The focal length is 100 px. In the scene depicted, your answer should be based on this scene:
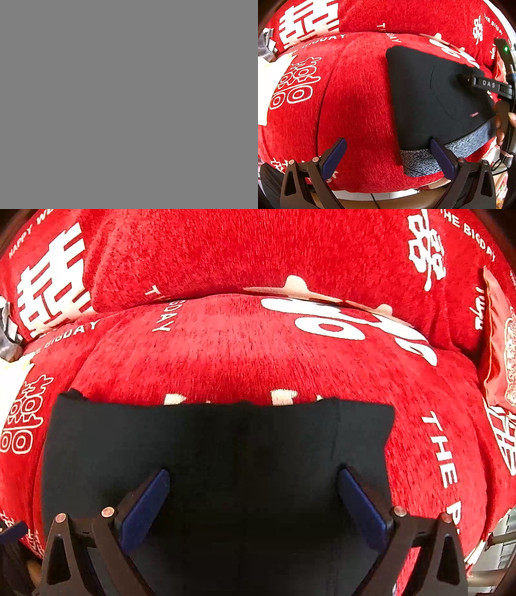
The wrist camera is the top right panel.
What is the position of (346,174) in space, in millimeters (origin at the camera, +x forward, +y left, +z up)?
(131, 69, -109)

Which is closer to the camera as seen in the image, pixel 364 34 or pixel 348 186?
pixel 348 186

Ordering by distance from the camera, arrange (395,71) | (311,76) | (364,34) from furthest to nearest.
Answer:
(364,34) > (311,76) > (395,71)

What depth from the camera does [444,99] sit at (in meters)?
0.130

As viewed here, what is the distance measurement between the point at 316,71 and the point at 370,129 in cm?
21.8

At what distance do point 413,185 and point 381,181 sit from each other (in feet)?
0.230

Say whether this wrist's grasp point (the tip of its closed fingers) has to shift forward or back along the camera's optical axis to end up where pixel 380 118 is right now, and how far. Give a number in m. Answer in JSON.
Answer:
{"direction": "forward", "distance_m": 0.026}

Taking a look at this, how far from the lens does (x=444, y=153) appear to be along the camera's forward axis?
0.076 m

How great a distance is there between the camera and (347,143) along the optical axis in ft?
0.470

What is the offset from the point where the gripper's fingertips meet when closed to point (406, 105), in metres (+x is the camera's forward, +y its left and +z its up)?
(0.000, -0.025, 0.040)

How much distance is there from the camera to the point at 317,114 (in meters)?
0.163

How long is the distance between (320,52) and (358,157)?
337mm

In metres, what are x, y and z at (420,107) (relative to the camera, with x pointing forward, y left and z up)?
(0.124, -0.042, 0.002)

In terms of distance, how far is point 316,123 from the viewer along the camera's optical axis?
15.5 cm

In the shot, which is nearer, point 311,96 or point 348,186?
point 348,186

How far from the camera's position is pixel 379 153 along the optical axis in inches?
5.58

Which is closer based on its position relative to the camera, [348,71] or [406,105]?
[406,105]

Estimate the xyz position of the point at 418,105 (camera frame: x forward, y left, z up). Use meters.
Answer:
(0.125, -0.040, 0.005)

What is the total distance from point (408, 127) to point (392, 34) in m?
0.400

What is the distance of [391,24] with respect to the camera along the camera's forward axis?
29.0 centimetres

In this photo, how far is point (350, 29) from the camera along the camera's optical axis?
295 mm

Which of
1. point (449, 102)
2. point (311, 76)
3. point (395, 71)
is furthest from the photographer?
point (311, 76)

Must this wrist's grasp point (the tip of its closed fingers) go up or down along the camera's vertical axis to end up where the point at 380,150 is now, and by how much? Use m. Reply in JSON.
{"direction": "down", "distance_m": 0.027}

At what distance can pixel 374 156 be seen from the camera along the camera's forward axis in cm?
14.0

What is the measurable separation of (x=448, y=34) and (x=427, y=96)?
44.3 cm

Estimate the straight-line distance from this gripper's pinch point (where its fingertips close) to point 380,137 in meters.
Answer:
0.022

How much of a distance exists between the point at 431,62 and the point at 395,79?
0.073 metres
